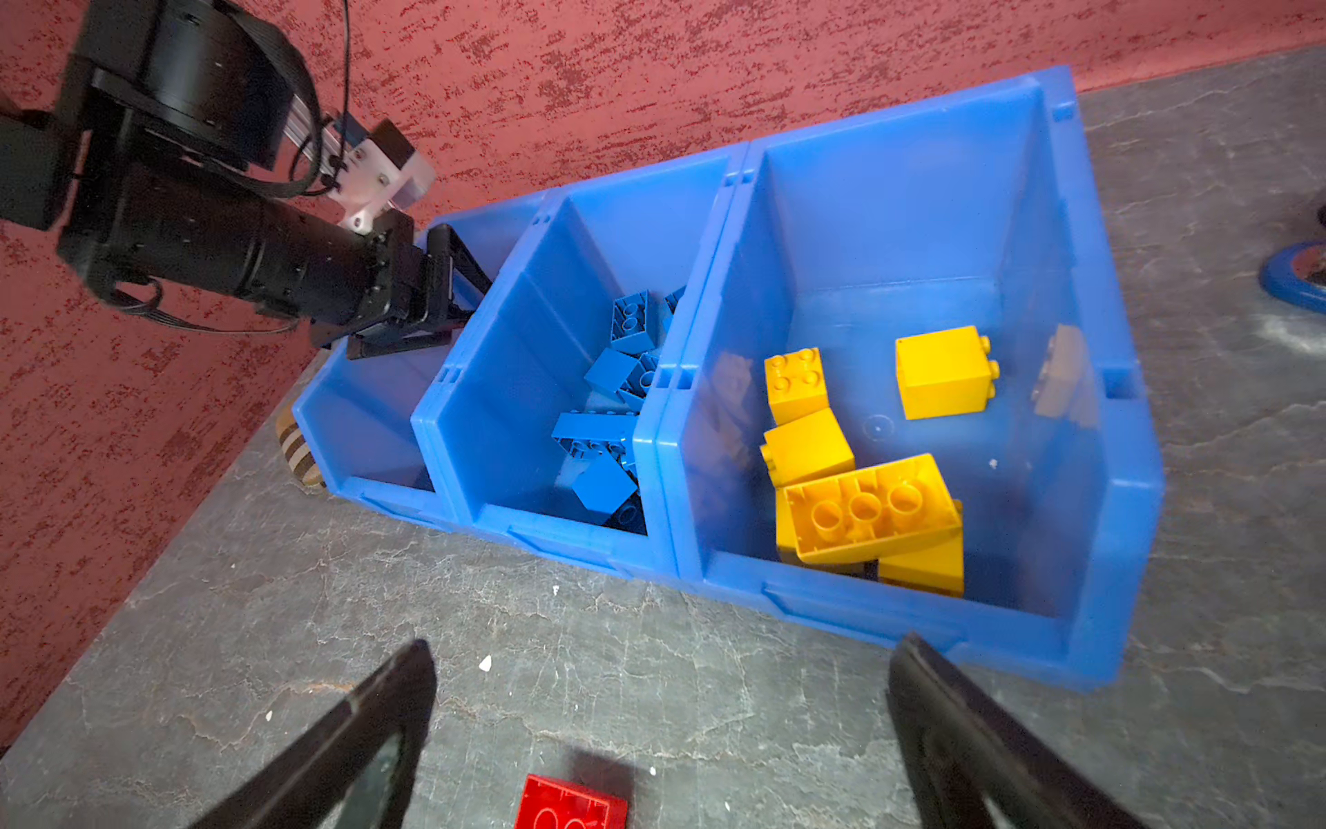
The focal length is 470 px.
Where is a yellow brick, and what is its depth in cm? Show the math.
Pixel: (803, 450)
Edge pixels: (767, 465), (843, 436)
Size in the image = √((843 − 767)² + (465 − 436)²) = 81 px
Physical size ≈ 4.2 cm
Depth = focal length × physical size / size in the image = 470 × 4.2 / 81 = 24.4 cm
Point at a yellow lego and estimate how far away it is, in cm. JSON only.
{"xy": [946, 372], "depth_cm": 24.1}
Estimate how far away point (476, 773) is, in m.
0.262
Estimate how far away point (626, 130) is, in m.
0.531
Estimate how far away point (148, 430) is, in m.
0.559
